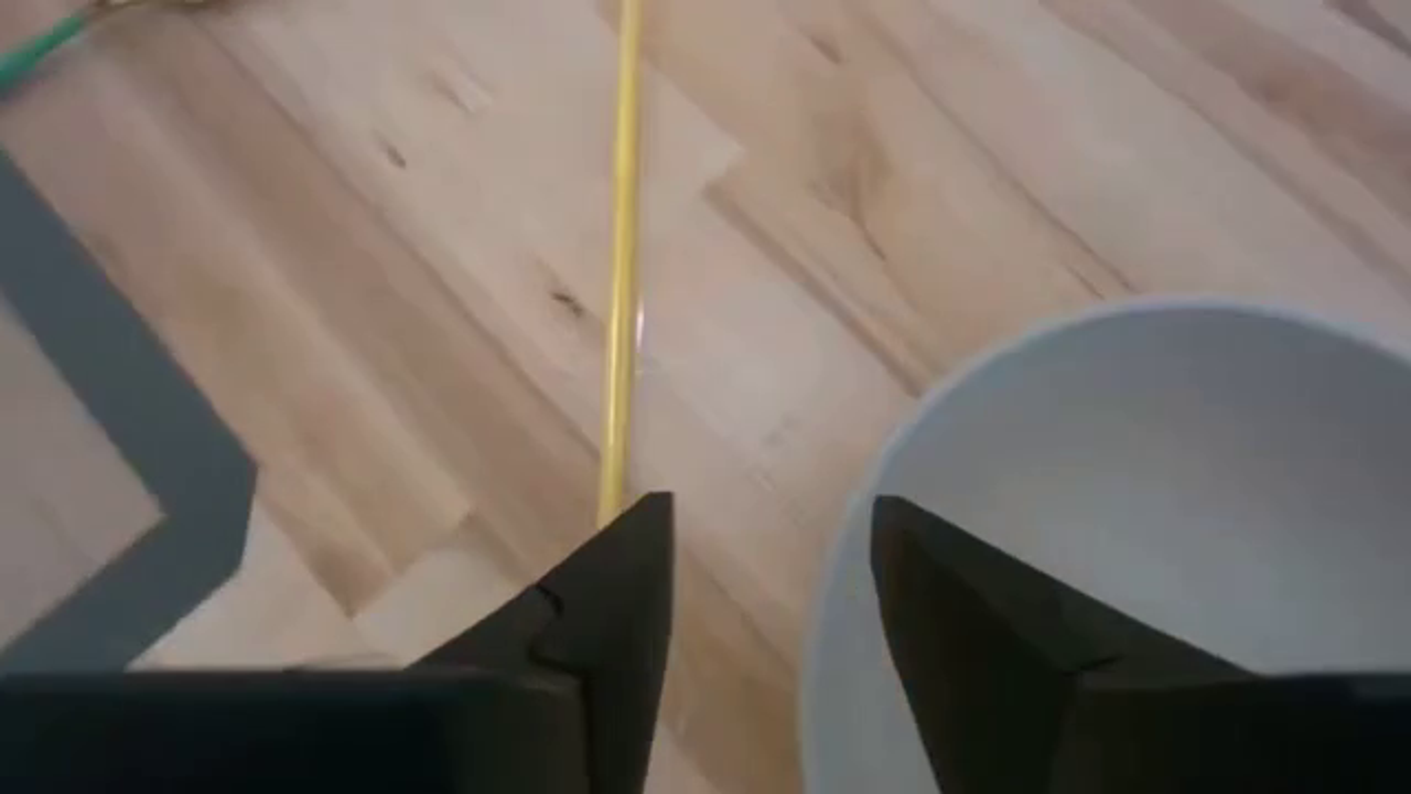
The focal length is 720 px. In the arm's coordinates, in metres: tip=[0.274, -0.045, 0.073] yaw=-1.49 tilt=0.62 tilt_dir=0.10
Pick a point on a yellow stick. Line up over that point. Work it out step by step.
Yellow stick: pixel (620, 376)
Spot straight below the gripper: (749, 556)
Error right in the image: about -0.039 m
Error up in the image: about 0.052 m
Image right, in the arm's axes = (cos(yaw), sin(yaw)) = (cos(-1.49), sin(-1.49)) = (0.081, -0.997)
Image up, in the arm's axes = (-sin(yaw), cos(yaw)) = (0.997, 0.081)
Move = error right * image right + error up * image up = -0.039 * (0.081, -0.997) + 0.052 * (0.997, 0.081) = (0.049, 0.043) m
New position = tip + move = (0.274, -0.045) + (0.049, 0.043) = (0.323, -0.002) m
Length of the move = sqrt(0.049^2 + 0.043^2) = 0.065 m
Lined up before moving (within 0.02 m)? 0.065 >= 0.02, so no
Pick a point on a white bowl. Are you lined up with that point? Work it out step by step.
White bowl: pixel (1169, 448)
Spot straight below the gripper: (749, 556)
Error right in the image: about 0.124 m
Error up in the image: about 0.030 m
Image right, in the arm's axes = (cos(yaw), sin(yaw)) = (cos(-1.49), sin(-1.49)) = (0.081, -0.997)
Image up, in the arm's axes = (-sin(yaw), cos(yaw)) = (0.997, 0.081)
Move = error right * image right + error up * image up = 0.124 * (0.081, -0.997) + 0.030 * (0.997, 0.081) = (0.040, -0.121) m
New position = tip + move = (0.274, -0.045) + (0.040, -0.121) = (0.314, -0.166) m
Length of the move = sqrt(0.040^2 + (-0.121)^2) = 0.127 m
Lined up (within 0.02 m)? 0.127 >= 0.02, so no
